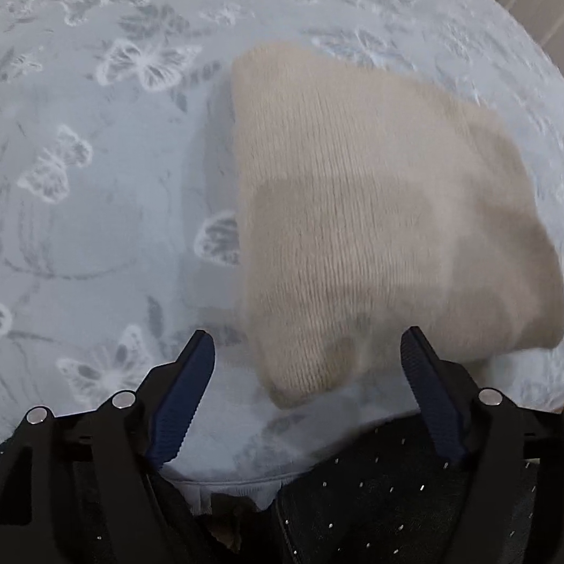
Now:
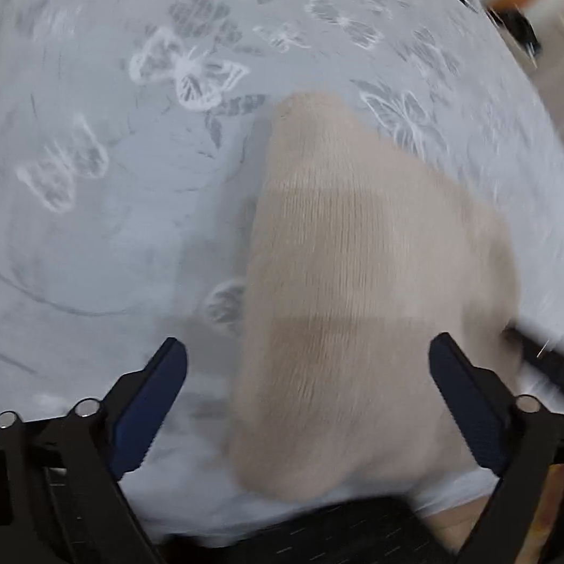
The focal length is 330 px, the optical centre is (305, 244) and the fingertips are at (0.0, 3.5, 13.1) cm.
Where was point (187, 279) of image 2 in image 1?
[178, 223]
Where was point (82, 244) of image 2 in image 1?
[81, 219]
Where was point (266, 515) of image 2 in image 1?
[304, 451]
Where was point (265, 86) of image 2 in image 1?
[218, 55]
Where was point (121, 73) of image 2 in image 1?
[90, 83]
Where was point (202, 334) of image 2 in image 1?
[200, 267]
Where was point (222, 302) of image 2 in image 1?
[213, 235]
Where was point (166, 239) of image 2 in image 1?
[153, 195]
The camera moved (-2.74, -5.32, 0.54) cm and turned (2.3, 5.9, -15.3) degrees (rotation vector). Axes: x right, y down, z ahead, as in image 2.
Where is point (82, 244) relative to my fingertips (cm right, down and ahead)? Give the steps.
In image 1: (81, 219)
Lens distortion: too large to triangulate
Depth ≈ 17.1 cm
Right of the camera ≈ -13.9 cm
Down from the camera ≈ 0.0 cm
Offset = (right, down, depth) - fingertips = (-13.9, 0.0, 17.1) - (0.0, 3.5, 13.1) = (-13.9, -3.5, 4.0) cm
Between the fingers? no
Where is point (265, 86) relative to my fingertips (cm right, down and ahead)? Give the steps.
In image 1: (218, 55)
Lens distortion: too large to triangulate
Depth ≈ 29.2 cm
Right of the camera ≈ -3.9 cm
Down from the camera ≈ -15.4 cm
Offset = (right, down, depth) - fingertips = (-3.9, -15.4, 29.2) - (0.0, 3.5, 13.1) = (-3.9, -18.9, 16.1) cm
Between the fingers? no
